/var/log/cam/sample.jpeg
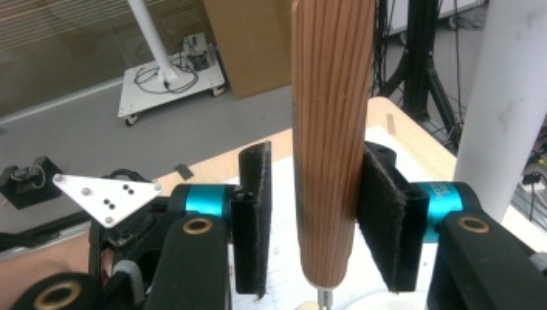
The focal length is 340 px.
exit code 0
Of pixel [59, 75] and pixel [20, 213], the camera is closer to pixel [20, 213].
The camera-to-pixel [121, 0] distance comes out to 2.20 metres.
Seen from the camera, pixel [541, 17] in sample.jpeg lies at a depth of 0.07 metres.
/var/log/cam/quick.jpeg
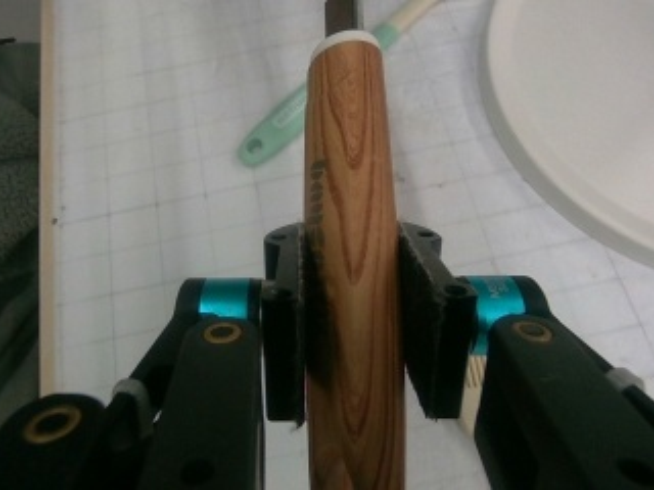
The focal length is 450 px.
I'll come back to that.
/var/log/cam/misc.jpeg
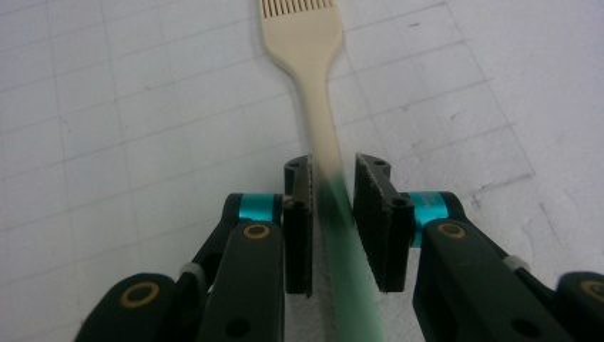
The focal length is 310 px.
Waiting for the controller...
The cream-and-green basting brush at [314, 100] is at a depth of 0.12 metres.
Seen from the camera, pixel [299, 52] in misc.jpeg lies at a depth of 0.12 metres.
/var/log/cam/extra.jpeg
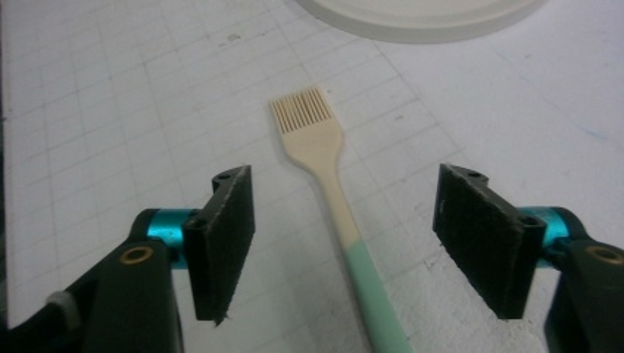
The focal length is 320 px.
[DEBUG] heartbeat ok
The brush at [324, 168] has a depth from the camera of 0.16 metres.
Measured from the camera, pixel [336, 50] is 0.20 metres away.
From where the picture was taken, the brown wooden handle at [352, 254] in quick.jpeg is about 0.08 metres away.
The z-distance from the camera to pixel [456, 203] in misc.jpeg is 0.07 metres.
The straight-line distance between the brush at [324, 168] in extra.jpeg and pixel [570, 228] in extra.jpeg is 0.11 metres.
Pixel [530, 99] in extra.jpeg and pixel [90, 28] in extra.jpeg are 0.31 metres apart.
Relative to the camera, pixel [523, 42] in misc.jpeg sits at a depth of 0.13 metres.
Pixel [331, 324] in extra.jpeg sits 0.14 metres from the camera.
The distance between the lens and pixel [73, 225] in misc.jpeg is 0.12 metres.
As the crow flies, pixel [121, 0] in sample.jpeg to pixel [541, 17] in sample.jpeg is 2.57 metres.
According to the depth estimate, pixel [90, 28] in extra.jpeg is 0.24 metres from the camera.
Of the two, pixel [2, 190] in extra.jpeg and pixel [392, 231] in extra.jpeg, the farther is pixel [2, 190] in extra.jpeg.
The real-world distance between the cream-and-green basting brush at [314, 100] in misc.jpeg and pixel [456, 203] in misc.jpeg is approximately 0.07 metres.
